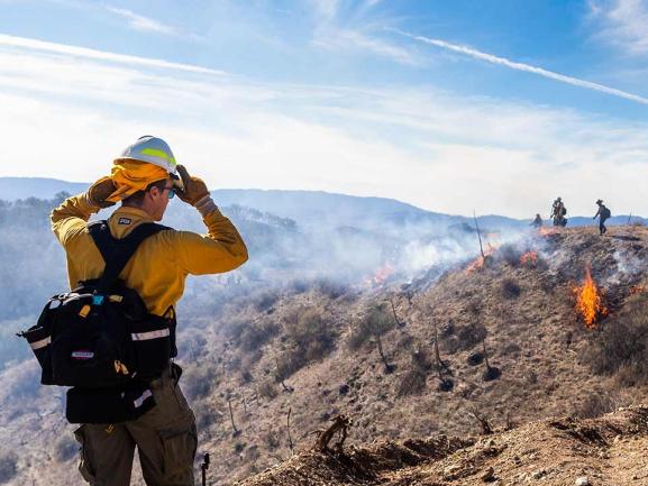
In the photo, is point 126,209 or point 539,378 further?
point 539,378

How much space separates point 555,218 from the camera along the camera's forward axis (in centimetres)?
3280

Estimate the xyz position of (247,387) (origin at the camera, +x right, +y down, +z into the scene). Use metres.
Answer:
(-3.33, 6.68, 31.50)

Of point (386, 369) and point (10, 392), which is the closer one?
point (386, 369)

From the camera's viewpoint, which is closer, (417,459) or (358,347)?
(417,459)

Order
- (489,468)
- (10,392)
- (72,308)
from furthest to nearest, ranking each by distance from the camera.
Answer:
(10,392) > (489,468) > (72,308)

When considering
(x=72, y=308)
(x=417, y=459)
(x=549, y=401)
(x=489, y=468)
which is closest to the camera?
(x=72, y=308)

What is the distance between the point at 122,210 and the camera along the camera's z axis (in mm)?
3594

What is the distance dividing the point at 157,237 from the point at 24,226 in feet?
268

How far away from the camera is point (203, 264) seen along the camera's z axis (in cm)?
346

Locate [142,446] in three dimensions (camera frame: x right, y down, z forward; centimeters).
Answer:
(-87, 101, 348)

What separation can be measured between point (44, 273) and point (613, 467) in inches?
2645

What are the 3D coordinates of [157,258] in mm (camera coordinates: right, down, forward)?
(-781, 84, 3440)

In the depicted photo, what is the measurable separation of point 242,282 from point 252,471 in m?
31.5

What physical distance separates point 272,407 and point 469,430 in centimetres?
1043

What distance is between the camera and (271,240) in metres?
70.5

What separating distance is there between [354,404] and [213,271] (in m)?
22.3

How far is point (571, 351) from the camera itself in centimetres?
2252

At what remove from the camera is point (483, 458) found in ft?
18.4

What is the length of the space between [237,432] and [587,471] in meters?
23.9

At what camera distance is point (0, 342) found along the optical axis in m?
53.4

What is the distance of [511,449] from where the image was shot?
5.62 m

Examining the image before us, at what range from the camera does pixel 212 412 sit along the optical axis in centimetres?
3059
